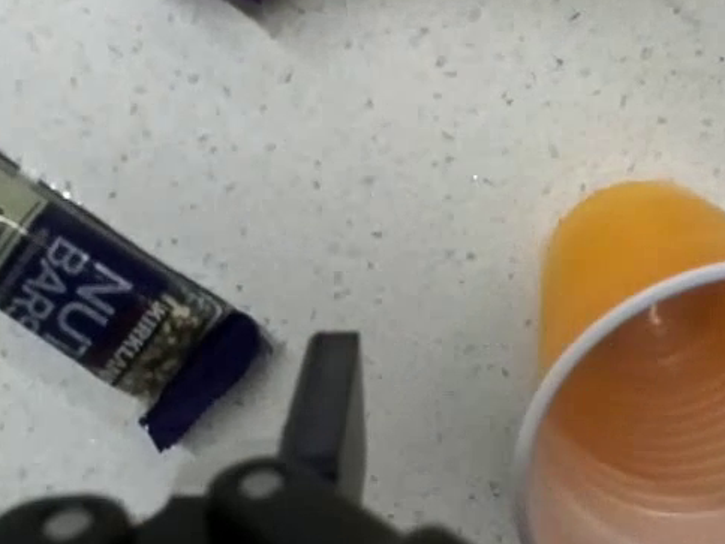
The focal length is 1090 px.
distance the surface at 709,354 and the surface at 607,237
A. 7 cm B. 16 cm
A
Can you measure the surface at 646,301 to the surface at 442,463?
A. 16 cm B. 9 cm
A
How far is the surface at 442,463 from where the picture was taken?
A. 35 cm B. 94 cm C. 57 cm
A
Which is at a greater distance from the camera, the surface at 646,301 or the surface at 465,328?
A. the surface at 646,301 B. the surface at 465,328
B
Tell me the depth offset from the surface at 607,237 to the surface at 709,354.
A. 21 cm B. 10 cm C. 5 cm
C
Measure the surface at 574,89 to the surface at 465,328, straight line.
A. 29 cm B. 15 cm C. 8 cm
C
